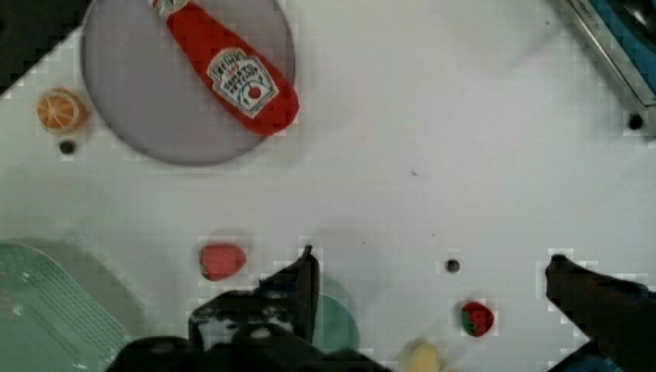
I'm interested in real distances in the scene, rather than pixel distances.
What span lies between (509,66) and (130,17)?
422mm

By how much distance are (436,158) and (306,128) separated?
15.5 centimetres

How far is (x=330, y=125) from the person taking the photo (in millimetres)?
560

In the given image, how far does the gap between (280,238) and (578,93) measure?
1.271 feet

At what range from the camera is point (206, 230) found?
0.556 m

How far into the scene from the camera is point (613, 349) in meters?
0.130

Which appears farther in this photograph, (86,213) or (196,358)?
(86,213)

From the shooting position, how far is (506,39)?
558mm

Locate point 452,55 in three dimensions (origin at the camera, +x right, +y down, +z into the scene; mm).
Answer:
(145, -152, 558)

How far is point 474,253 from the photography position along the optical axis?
562 mm

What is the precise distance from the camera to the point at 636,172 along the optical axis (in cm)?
55.6

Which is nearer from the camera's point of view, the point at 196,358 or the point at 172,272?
the point at 196,358

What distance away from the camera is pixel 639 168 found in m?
0.556

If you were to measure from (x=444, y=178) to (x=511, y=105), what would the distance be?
116 mm

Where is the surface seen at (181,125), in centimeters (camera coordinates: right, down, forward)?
(-15.7, -6.5, 52.1)

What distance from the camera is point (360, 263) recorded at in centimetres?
55.9

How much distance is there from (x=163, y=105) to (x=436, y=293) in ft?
1.216

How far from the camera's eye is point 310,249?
1.837 feet

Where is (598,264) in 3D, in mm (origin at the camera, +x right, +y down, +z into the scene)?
(315, 92, 557)

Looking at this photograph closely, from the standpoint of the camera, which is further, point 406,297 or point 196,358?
point 406,297

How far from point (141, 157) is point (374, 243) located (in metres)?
0.281
